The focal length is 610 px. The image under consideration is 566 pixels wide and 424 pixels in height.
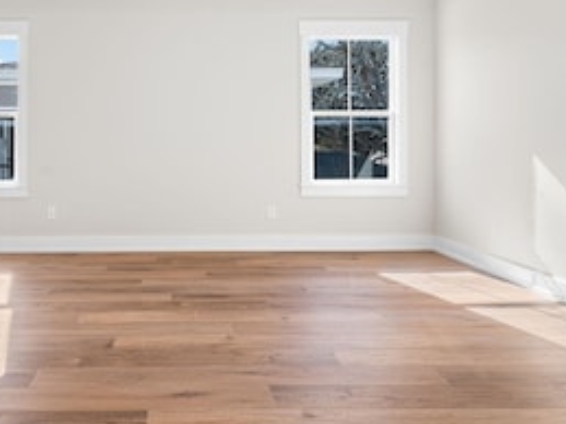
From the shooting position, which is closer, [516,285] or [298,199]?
[516,285]

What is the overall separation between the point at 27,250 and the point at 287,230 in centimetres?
251

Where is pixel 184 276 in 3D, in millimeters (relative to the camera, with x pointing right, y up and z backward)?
(-795, -486, -4788)

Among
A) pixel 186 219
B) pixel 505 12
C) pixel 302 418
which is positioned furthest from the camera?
pixel 186 219

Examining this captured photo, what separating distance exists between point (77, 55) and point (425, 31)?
336 centimetres

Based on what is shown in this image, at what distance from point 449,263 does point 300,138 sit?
1701 mm

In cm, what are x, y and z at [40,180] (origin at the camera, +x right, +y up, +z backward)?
(-234, 30, -557)

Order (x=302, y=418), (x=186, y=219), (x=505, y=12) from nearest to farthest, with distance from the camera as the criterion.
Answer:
(x=302, y=418)
(x=505, y=12)
(x=186, y=219)

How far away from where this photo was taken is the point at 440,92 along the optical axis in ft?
19.9

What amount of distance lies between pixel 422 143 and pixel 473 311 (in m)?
2.47

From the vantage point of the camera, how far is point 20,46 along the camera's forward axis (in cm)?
537

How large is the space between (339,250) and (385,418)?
12.1 feet

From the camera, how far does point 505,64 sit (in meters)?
4.90

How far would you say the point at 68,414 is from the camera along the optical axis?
2.30 meters

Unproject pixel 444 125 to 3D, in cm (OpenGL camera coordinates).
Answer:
(145, 84, -602)

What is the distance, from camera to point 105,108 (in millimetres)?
5603

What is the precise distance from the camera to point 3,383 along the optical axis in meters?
2.55

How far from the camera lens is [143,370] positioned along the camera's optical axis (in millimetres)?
2796

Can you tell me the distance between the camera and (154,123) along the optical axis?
5709mm

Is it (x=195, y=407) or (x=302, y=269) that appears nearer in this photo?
(x=195, y=407)

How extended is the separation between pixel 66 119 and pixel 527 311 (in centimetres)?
405

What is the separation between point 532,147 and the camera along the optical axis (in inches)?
182

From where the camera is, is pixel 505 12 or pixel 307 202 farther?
pixel 307 202
